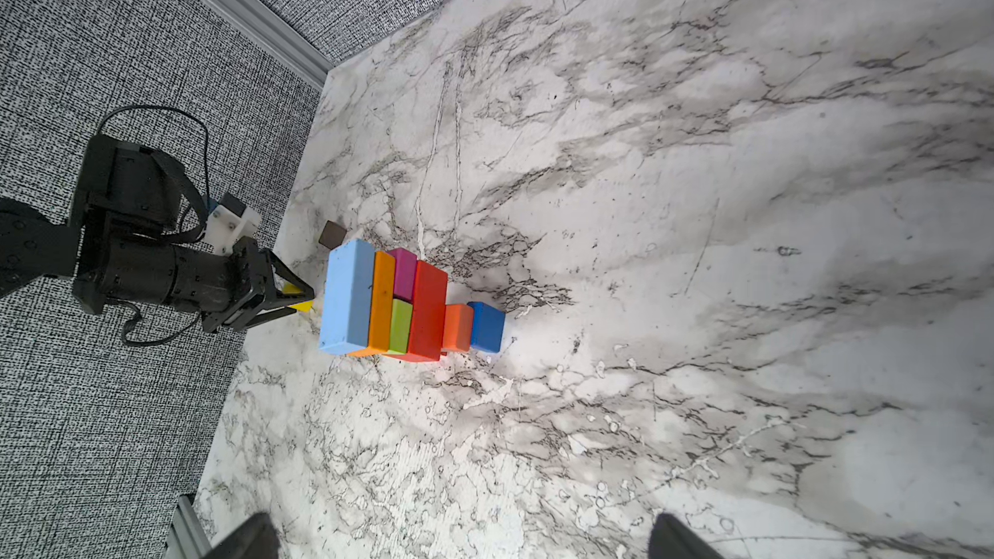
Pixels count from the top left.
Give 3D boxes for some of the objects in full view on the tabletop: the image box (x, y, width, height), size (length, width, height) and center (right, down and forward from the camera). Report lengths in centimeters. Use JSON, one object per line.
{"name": "blue cube", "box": [468, 302, 37, 52], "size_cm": [2.9, 1.0, 2.8], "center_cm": [-0.5, 3.6, 27.8]}

